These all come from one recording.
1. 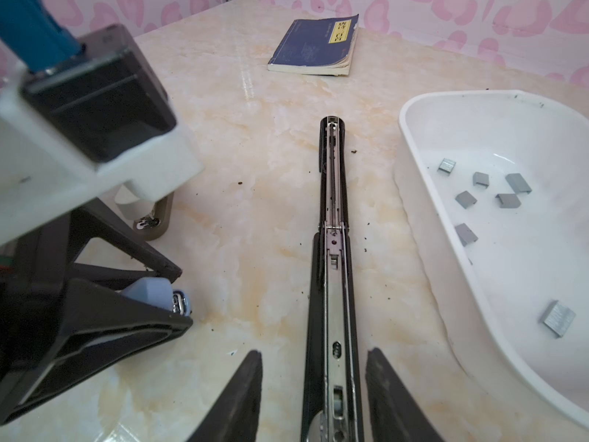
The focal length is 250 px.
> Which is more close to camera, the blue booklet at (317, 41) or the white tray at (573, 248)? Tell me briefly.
The white tray is nearer.
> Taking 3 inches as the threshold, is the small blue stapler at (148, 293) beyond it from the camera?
yes
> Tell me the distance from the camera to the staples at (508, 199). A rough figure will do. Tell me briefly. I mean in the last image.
Looks like 9 inches.
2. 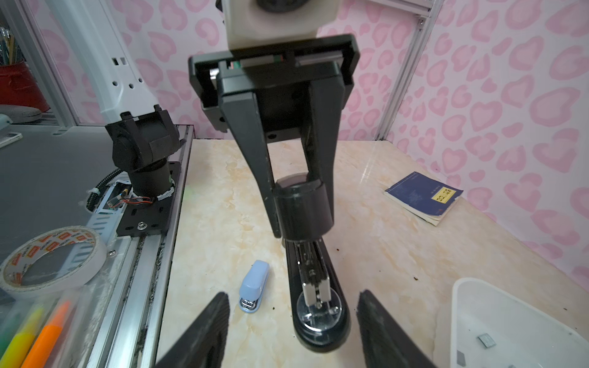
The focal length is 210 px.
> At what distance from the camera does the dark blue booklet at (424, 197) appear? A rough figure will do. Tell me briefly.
About 20 inches.
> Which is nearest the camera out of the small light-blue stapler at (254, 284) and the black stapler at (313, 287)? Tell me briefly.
The black stapler, by the look of it.
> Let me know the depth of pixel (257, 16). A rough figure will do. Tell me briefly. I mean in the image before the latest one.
21 inches or so.
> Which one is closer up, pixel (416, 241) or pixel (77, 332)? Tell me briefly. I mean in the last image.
The nearer one is pixel (77, 332).
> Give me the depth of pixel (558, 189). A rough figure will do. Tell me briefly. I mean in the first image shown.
Roughly 8 inches.
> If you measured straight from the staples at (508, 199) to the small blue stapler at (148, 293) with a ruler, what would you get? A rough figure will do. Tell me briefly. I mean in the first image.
~12 inches
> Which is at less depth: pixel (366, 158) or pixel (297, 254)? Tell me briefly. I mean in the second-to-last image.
Pixel (297, 254) is the nearer one.
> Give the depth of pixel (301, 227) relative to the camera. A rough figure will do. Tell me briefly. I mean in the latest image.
Maybe 4 inches.
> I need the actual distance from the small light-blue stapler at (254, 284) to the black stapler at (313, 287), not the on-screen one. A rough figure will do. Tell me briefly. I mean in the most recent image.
I'd say 7 inches.
